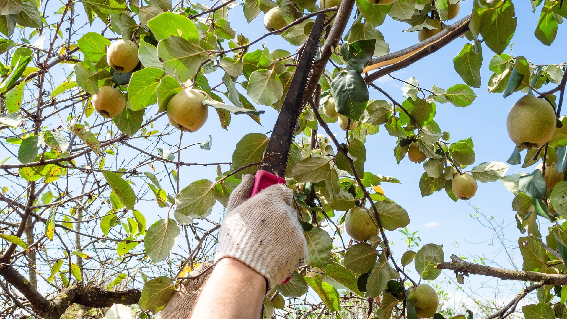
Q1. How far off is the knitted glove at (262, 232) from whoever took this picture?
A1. About 59.5 centimeters

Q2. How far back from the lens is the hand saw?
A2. About 66.3 centimeters

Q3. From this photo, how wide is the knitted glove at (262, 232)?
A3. About 12.4 centimeters

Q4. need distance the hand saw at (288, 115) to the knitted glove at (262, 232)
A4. About 18.1 centimeters

